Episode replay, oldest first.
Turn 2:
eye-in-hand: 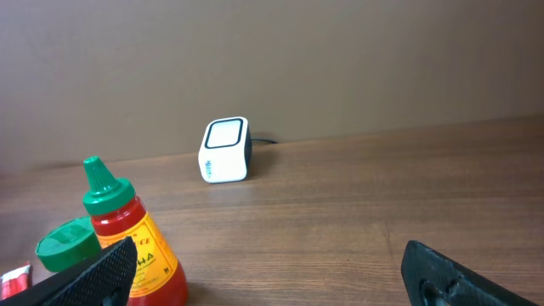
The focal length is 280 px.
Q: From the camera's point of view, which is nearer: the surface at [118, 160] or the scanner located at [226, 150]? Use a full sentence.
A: Of the surface at [118, 160] and the scanner located at [226, 150], the one in front from the camera's view is the scanner located at [226, 150].
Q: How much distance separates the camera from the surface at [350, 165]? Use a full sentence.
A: The surface at [350, 165] is at a depth of 497 mm.
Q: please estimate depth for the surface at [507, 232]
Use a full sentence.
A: From where the picture was taken, the surface at [507, 232] is about 308 mm away.
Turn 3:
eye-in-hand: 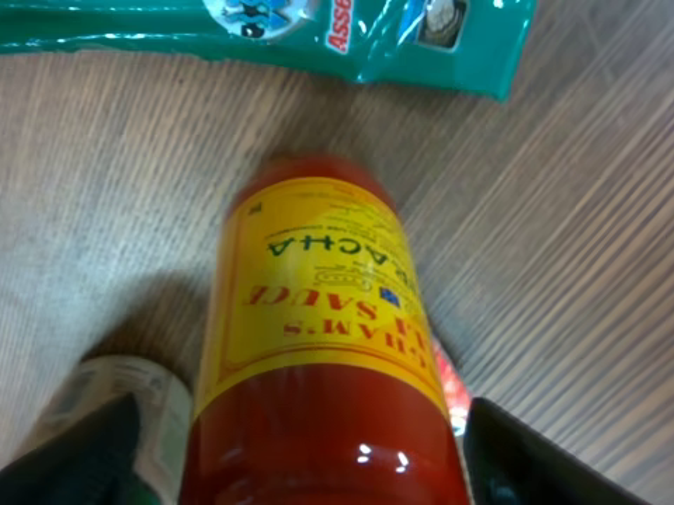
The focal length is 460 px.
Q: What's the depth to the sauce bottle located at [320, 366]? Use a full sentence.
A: The depth at the sauce bottle located at [320, 366] is 86 mm.
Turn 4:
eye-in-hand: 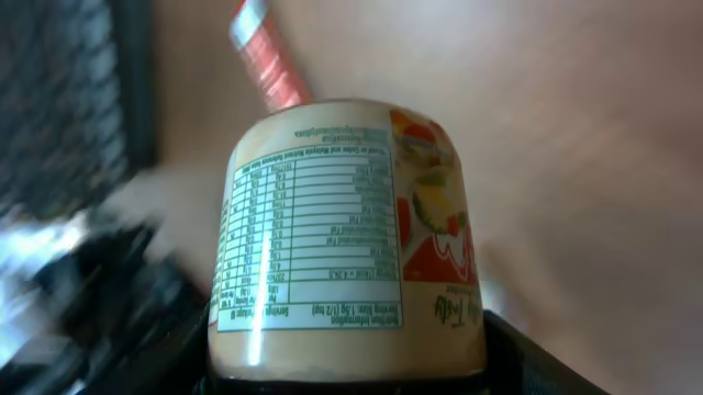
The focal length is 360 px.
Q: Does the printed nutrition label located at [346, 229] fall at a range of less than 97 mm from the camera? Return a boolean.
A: True
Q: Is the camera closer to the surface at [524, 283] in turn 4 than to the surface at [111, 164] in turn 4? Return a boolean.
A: True
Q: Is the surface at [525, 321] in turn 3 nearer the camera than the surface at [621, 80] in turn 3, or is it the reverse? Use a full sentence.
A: Weighing the surface at [525, 321] in turn 3 against the surface at [621, 80] in turn 3 for camera distance, the nearer is the surface at [621, 80] in turn 3.
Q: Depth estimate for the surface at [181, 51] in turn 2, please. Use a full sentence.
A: In camera coordinates, the surface at [181, 51] in turn 2 has a depth of 574 mm.
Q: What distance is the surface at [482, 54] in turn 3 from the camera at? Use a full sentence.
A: In camera coordinates, the surface at [482, 54] in turn 3 has a depth of 144 mm.
